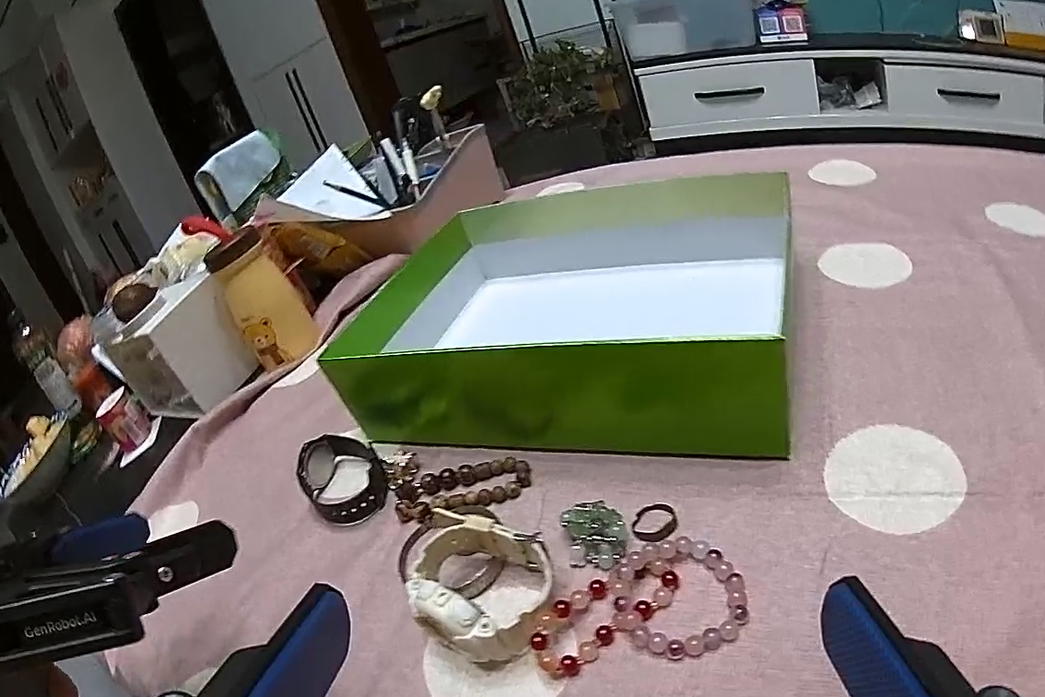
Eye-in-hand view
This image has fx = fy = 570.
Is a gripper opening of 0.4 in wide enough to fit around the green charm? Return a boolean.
False
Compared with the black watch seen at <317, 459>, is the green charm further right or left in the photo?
Right.
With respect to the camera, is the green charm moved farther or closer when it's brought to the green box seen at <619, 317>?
Farther.
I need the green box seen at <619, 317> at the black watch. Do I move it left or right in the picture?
Left.
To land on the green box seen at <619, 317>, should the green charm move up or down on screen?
Up.
